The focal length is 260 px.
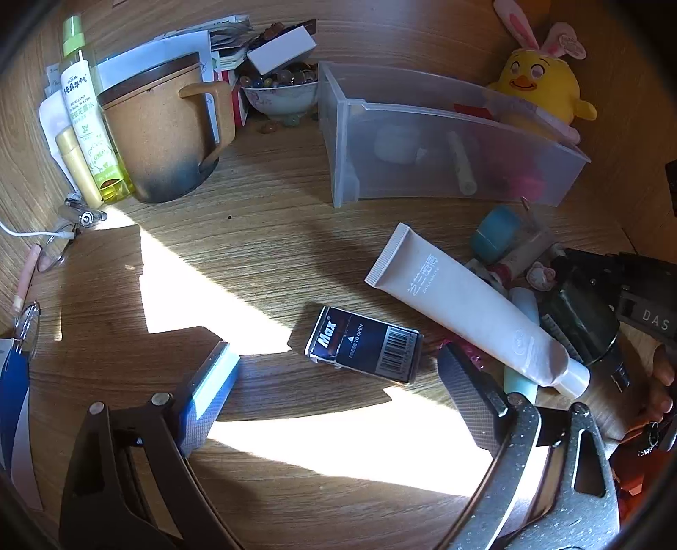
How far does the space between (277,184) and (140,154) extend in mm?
117

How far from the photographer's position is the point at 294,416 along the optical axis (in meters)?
0.103

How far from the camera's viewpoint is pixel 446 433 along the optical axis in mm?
98

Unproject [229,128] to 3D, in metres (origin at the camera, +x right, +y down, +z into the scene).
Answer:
(-0.077, -0.102, 0.150)

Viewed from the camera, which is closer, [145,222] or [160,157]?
[160,157]

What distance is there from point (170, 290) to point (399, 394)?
0.142 m

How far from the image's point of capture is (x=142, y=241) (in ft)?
0.521

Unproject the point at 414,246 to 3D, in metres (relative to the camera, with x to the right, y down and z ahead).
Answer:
(0.036, -0.013, 0.118)

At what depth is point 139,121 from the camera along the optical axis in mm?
116

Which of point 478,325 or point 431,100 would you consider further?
point 431,100

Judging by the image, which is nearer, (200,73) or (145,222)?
(200,73)

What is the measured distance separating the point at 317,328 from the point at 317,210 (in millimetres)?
91

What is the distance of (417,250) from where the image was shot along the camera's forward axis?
0.118 metres

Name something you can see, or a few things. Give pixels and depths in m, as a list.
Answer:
- dark Max box (364, 347): 0.115 m

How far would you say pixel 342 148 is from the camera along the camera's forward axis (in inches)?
5.56

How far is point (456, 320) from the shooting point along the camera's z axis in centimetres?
10.8

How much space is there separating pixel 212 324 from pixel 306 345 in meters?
0.053

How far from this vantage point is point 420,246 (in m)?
0.118
